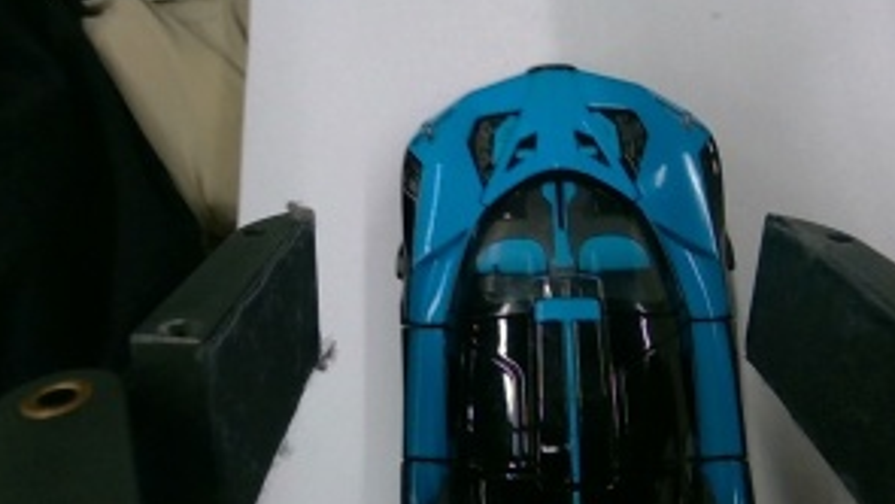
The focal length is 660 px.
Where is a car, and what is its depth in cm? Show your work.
Pixel: (562, 341)
Opposite edges: (402, 318), (730, 314)
Span in pixels = √((730 - 402)² + (318 - 314)²) = 328 px
Physical span ≈ 6.2 cm
Depth = focal length × physical span / span in pixels = 660 × 6.2 / 328 = 12.5 cm
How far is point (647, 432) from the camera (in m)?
0.11
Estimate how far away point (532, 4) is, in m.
0.18
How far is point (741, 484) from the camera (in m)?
0.11
